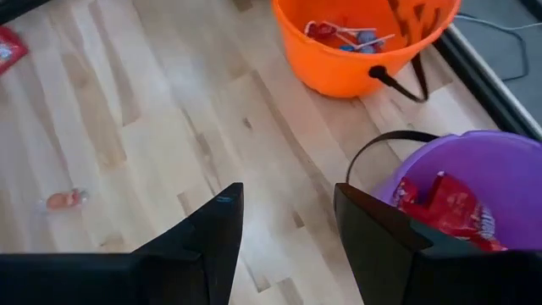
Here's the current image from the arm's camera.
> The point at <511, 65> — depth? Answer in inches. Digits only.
47.4
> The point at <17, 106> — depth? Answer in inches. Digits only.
16.7
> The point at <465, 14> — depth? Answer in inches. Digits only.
50.4
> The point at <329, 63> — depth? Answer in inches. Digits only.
10.4
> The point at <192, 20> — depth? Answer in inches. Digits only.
16.8
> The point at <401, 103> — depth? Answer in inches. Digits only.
14.3
